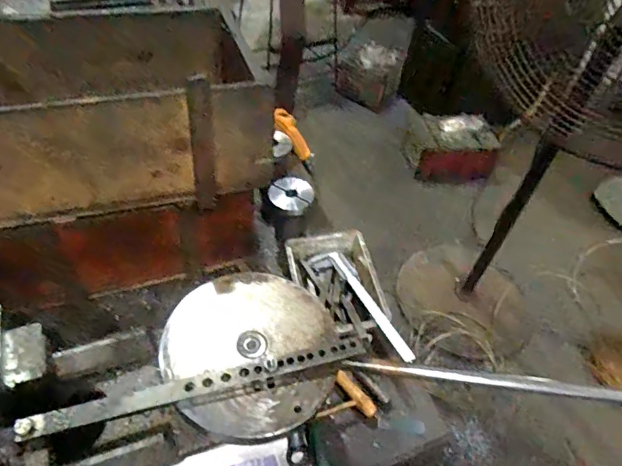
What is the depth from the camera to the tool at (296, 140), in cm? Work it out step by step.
Opposite edges: (273, 113), (313, 167)
True size across the line of sight ≈ 13.4 cm
Size in pixels = √((313 - 273)² + (167 - 113)²) = 67 px
Focal length ≈ 470 px
Distance = focal length · true size / size in pixels = 470 · 13.4 / 67 = 94.0 cm
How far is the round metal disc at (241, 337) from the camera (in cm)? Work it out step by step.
Opposite edges: (161, 375), (334, 375)
True size across the line of sight ≈ 18.7 cm
Size in pixels = 334 - 161 = 173 px
Distance = focal length · true size / size in pixels = 470 · 18.7 / 173 = 50.8 cm
